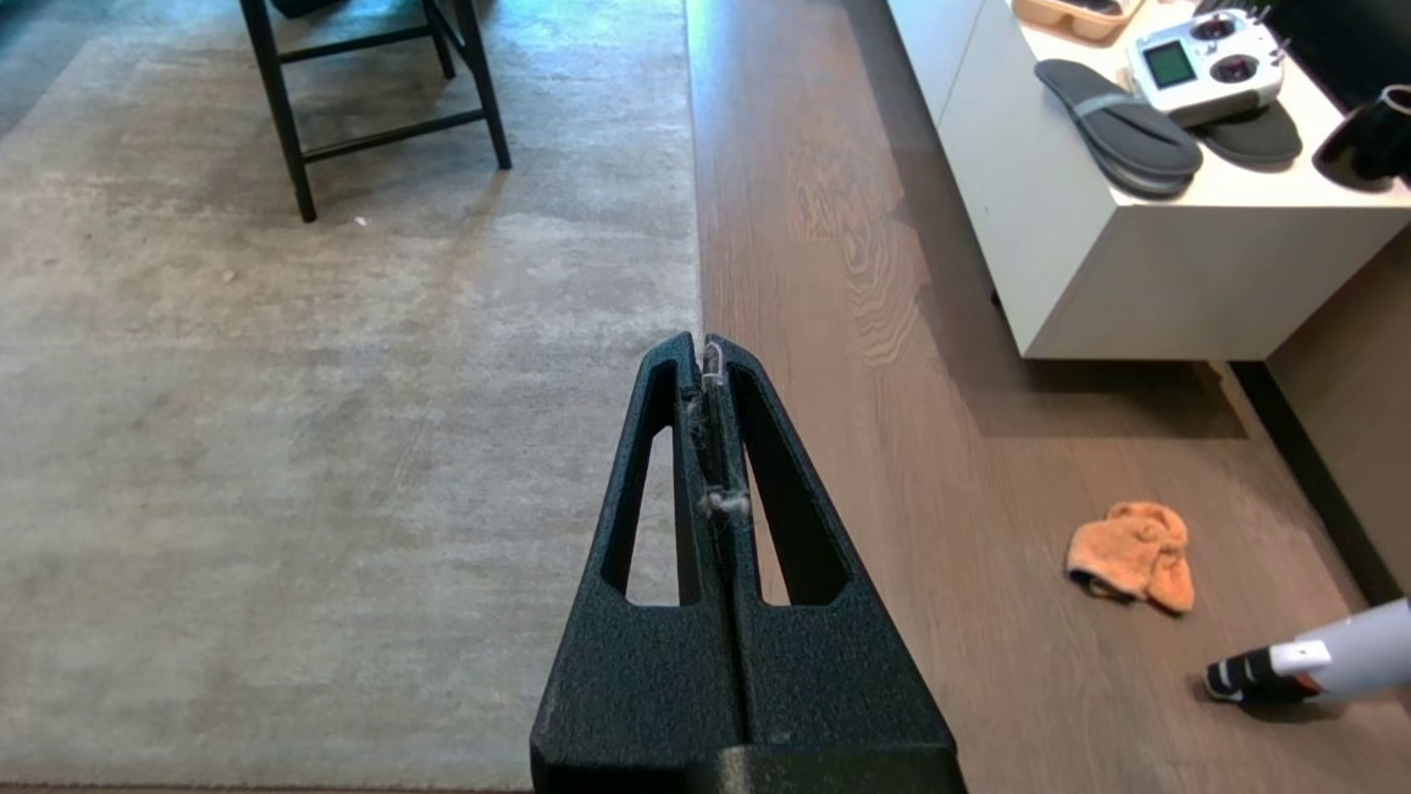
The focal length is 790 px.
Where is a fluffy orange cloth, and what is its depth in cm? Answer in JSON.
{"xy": [1132, 546], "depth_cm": 108.9}
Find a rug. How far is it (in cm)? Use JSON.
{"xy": [236, 424], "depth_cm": 123.8}
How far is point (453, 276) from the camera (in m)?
1.438
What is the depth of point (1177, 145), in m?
0.962
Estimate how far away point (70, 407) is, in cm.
125.4
